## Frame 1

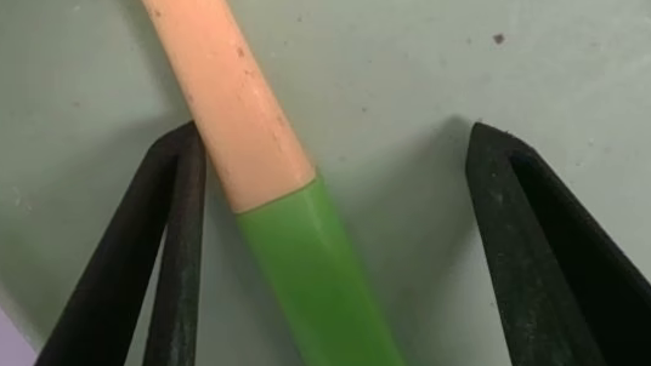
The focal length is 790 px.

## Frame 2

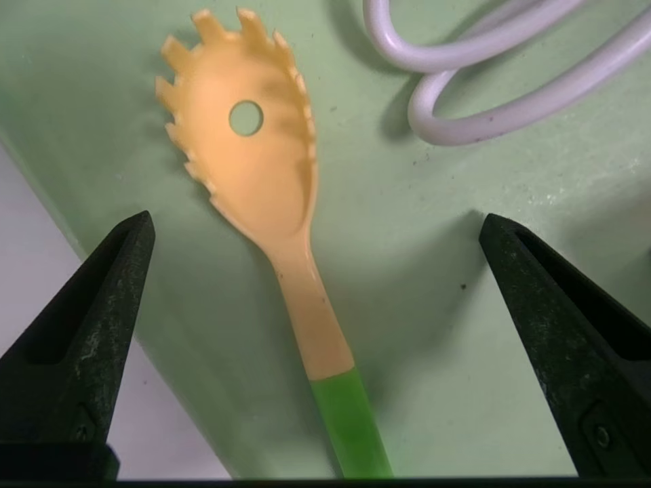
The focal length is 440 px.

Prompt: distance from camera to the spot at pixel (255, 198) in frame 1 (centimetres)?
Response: 11.8 cm.

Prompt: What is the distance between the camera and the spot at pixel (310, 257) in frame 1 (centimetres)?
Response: 12.0 cm.

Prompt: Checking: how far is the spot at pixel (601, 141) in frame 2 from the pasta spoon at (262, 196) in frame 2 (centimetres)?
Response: 9.5 cm.

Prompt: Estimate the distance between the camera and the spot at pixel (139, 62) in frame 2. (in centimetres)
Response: 11.5 cm.

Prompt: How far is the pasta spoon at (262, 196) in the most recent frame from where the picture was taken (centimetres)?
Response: 12.3 cm.

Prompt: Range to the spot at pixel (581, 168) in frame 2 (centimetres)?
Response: 13.0 cm.

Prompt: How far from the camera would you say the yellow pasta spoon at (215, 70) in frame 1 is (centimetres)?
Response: 11.4 cm.

